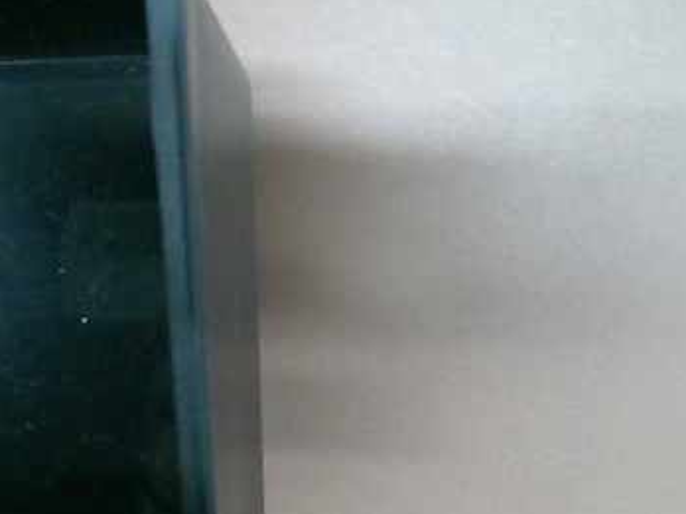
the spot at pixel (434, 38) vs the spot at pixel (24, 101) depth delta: 0.05 m.
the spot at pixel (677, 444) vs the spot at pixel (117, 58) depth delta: 0.08 m.
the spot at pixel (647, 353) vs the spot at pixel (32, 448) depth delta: 0.05 m.
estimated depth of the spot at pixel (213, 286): 0.10 m.
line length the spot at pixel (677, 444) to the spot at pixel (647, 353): 0.04 m.
